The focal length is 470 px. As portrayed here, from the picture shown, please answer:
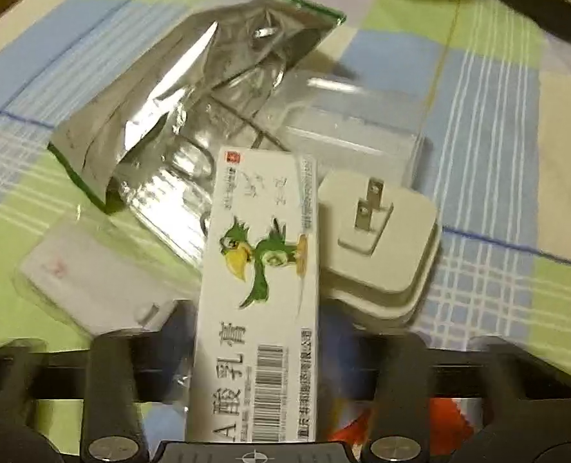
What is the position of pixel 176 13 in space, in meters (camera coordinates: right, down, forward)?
(-0.092, -0.186, 0.374)

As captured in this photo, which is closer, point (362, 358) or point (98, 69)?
point (362, 358)

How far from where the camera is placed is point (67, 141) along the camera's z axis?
0.871 ft

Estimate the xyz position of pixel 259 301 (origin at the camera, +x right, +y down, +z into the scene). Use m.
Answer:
(-0.008, 0.023, 0.153)

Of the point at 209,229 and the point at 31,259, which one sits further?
the point at 31,259

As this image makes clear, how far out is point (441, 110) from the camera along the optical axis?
0.287 meters

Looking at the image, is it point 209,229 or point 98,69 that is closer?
point 209,229

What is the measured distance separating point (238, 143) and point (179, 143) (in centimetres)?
3.0

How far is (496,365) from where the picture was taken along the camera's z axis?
81 mm

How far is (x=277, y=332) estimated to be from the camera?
0.150 meters

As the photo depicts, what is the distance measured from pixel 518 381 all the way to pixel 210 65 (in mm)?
223

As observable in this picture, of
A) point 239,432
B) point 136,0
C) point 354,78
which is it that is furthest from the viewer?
point 136,0

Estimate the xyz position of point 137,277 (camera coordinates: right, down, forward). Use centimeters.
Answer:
(-6.5, 2.1, 20.6)

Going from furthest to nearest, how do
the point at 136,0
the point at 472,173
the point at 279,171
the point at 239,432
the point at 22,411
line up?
the point at 136,0 → the point at 472,173 → the point at 279,171 → the point at 239,432 → the point at 22,411

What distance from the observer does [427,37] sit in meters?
0.339

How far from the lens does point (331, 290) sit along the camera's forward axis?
20.0cm

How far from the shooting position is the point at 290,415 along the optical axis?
134 mm

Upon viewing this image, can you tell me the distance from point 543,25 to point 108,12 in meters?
0.392

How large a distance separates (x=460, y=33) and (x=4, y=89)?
368 millimetres

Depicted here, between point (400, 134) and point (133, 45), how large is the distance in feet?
0.717

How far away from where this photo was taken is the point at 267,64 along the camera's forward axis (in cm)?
27.1

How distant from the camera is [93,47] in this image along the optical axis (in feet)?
1.143
